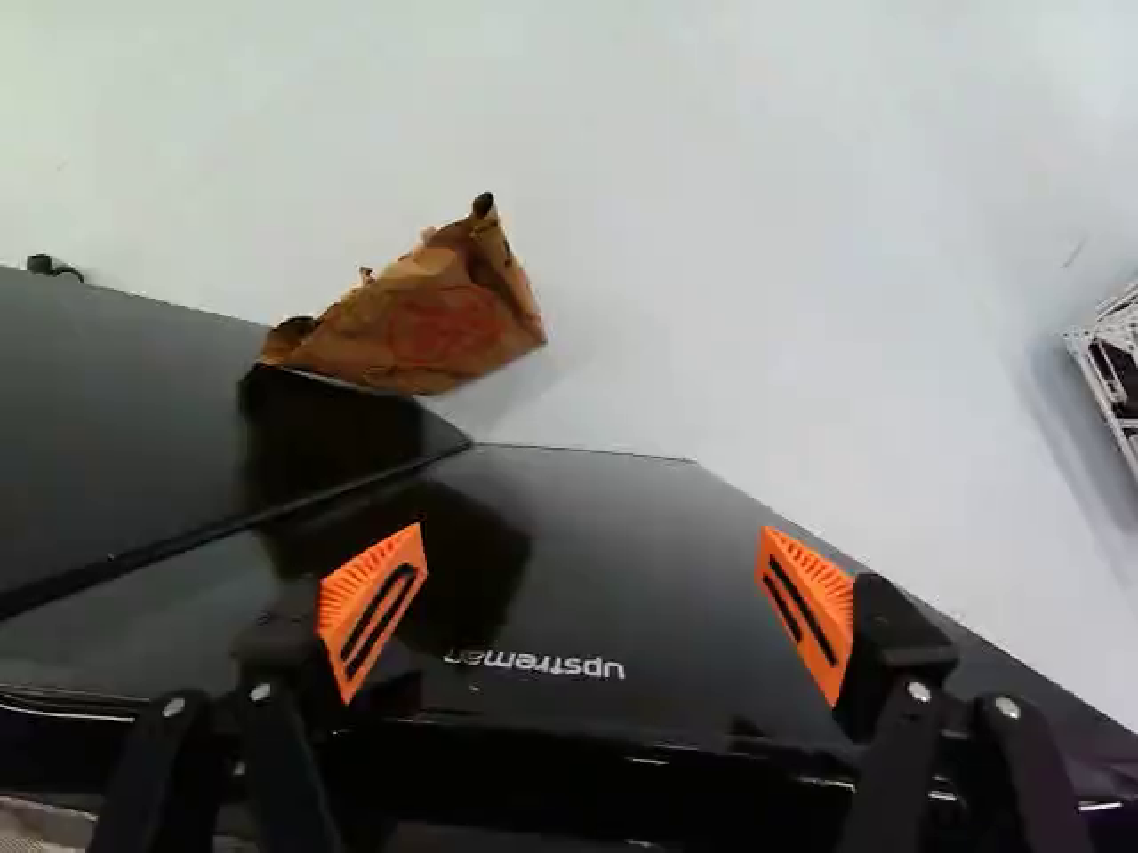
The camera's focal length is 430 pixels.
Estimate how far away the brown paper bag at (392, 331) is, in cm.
64.8
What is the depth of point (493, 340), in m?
0.812
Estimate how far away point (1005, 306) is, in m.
0.883
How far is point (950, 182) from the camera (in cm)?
86.1
